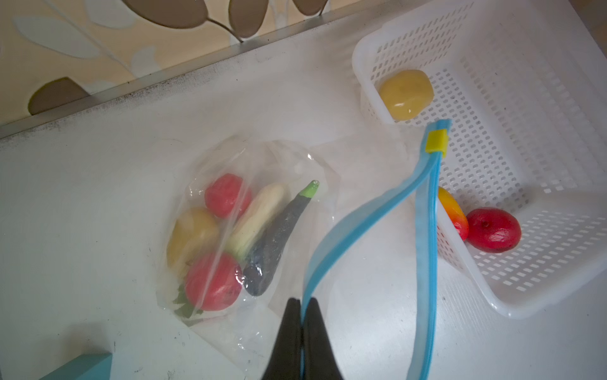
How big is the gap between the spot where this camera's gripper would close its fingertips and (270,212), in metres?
0.19

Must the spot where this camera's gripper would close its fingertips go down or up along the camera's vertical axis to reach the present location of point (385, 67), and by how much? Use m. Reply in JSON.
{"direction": "up", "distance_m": 0.222}

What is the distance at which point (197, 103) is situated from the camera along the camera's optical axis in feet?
1.17

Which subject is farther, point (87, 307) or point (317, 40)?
point (317, 40)

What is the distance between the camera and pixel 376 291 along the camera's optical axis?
1.054 ft

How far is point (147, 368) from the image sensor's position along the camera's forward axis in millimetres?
292

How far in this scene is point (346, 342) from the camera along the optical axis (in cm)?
30.8

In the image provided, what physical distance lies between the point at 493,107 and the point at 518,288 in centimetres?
27.2

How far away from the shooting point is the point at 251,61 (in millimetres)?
373

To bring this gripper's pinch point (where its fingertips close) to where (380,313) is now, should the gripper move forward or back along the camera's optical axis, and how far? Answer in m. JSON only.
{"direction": "forward", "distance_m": 0.222}

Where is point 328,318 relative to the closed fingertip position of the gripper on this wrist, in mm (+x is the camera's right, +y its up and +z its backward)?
(38, -127, -218)

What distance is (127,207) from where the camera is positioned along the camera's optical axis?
1.066 ft

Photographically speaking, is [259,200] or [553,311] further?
[553,311]

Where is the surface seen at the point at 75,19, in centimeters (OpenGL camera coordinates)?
(-29.4, 20.5, -27.2)

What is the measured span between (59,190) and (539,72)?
2.375 feet

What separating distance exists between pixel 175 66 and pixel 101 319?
0.39 metres

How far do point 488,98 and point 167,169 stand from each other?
21.35 inches

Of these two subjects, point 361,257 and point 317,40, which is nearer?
point 361,257

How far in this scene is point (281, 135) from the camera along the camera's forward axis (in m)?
0.35

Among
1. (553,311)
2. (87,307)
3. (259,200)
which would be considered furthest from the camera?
(553,311)

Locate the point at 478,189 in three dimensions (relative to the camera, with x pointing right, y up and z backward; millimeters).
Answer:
(289, 0, -347)

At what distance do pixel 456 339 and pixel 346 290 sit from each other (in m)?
0.17

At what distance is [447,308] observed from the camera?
1.048 feet

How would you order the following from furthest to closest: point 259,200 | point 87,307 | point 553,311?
point 553,311, point 87,307, point 259,200

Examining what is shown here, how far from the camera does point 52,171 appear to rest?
32.9cm

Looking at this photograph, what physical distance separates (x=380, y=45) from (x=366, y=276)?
1.001 ft

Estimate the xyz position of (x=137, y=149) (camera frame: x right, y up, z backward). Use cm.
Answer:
(-26.8, 6.1, -34.0)
